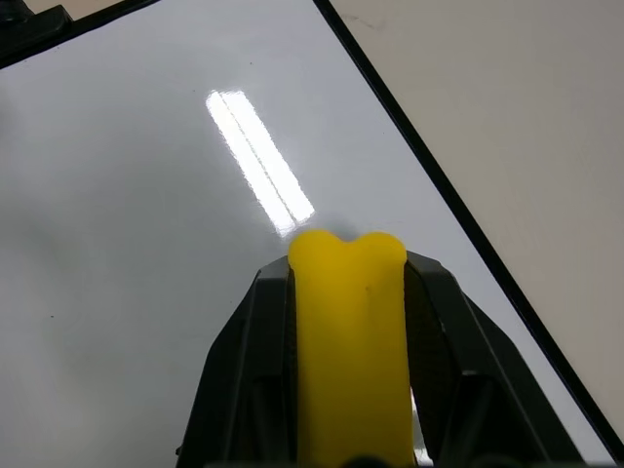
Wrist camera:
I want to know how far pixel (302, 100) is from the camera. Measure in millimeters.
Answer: 123 millimeters
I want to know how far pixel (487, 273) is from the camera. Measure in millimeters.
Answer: 109 millimeters
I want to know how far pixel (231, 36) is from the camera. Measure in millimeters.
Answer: 125 millimeters
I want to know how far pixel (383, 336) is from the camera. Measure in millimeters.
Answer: 81 millimeters
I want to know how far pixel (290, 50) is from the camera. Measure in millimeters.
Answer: 125 millimeters
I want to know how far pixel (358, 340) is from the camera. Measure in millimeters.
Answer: 80 millimeters
